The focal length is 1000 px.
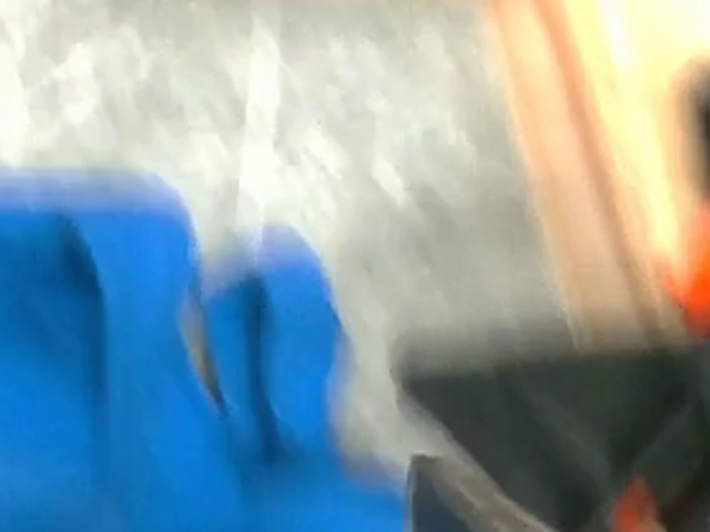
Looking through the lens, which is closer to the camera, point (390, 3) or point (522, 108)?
point (390, 3)

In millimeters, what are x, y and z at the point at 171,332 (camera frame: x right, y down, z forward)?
(-60, 21, 318)

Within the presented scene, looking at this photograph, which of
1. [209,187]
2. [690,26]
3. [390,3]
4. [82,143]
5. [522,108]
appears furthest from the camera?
[690,26]

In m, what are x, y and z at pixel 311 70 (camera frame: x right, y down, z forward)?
(-0.020, -0.083, 0.436)

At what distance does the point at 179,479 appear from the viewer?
0.297 metres

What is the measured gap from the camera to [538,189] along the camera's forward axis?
0.511 m

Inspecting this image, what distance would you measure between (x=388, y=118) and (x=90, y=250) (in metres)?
0.191

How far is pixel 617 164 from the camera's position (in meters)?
0.480

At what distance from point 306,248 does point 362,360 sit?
5.3 centimetres

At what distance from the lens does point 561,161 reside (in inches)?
19.88

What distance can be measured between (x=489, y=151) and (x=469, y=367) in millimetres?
225

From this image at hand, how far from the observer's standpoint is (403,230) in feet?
1.477

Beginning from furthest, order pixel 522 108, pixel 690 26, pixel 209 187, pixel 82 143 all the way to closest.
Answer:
pixel 690 26 > pixel 522 108 > pixel 209 187 > pixel 82 143

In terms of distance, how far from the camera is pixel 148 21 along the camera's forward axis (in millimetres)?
389

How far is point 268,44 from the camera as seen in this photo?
42.4 cm

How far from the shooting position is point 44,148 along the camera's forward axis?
1.148ft

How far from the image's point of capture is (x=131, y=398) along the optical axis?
29.9 cm

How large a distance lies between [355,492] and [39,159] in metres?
0.162

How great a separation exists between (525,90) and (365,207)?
4.92 inches

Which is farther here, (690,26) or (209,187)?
(690,26)

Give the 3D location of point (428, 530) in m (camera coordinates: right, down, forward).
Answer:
(0.010, 0.036, 0.134)

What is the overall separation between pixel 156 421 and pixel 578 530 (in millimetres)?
125
